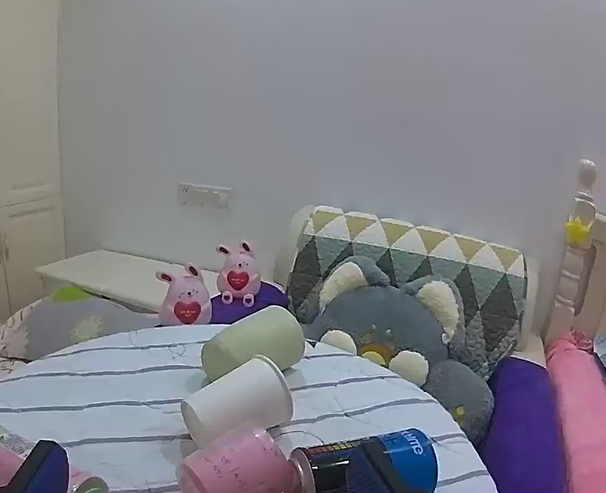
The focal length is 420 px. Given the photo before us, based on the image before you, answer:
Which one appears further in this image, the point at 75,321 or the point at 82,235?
the point at 82,235

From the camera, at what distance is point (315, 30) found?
1.299 m

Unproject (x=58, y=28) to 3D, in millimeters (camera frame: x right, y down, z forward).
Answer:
(-1190, -1272, 1787)

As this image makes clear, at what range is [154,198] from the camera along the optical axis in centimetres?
172.5

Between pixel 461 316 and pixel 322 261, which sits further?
pixel 322 261

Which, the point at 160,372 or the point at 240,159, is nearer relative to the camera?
the point at 160,372

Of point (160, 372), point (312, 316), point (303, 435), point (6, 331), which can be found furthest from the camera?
point (6, 331)

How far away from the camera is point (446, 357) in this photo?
3.115 feet

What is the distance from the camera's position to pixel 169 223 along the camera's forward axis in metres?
1.716

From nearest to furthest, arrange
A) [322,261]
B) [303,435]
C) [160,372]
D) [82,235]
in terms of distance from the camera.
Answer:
[303,435] → [160,372] → [322,261] → [82,235]

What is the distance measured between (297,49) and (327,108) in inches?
9.40

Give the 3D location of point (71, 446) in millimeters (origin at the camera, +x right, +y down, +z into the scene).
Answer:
(-212, 183, 315)

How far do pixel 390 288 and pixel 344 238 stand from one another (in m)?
0.240

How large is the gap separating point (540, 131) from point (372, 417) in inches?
41.40

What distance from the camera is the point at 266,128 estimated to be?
1449 millimetres

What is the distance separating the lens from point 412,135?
1.246 metres

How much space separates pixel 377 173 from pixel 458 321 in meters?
0.540

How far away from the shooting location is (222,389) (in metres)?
0.358

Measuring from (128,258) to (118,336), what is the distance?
4.420 feet

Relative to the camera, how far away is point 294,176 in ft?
4.737

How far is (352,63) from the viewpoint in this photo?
50.21 inches

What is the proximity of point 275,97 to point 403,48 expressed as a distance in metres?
0.481

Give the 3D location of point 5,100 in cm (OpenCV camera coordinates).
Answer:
(-135.9, -80.6, 159.2)
